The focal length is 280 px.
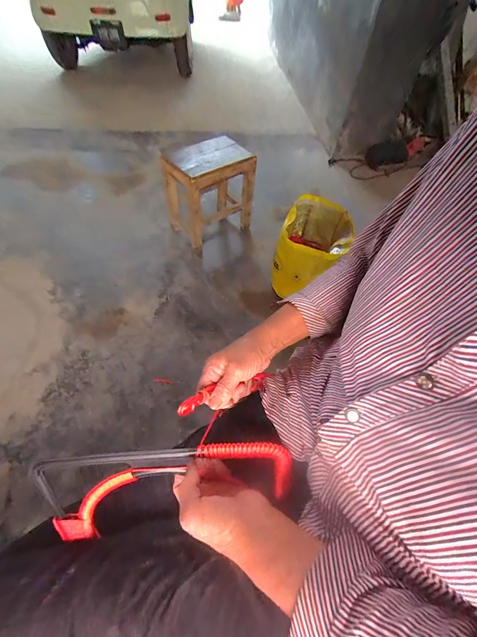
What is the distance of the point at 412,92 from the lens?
1.261 metres

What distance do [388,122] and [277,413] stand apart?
5.071 ft

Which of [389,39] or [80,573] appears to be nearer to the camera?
[80,573]

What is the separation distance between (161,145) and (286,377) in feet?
5.159

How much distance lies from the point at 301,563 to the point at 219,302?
775mm

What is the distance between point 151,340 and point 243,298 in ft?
1.141

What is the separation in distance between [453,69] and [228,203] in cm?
119.3

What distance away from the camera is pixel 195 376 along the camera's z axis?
0.805m

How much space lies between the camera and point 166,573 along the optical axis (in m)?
0.323

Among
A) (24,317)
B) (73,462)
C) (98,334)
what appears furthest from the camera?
(24,317)

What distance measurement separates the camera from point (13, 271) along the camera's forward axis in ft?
3.136

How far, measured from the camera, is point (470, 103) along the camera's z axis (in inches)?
51.58

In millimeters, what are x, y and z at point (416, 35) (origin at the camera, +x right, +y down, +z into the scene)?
(715, -1138, 1113)

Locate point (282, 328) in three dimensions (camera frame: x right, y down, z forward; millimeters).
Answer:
(64, 15, 398)

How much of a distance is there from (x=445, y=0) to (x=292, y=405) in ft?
5.503

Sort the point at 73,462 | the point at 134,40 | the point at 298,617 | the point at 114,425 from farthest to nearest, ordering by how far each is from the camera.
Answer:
the point at 134,40 > the point at 114,425 > the point at 73,462 > the point at 298,617

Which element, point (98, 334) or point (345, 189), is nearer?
point (98, 334)

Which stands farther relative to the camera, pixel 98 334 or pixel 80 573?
pixel 98 334

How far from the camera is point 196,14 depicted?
1.800m

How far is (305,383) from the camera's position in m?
0.385

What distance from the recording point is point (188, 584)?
1.028 ft

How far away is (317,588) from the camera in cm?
23.4

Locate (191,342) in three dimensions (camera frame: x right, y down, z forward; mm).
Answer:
(-148, 75, 874)
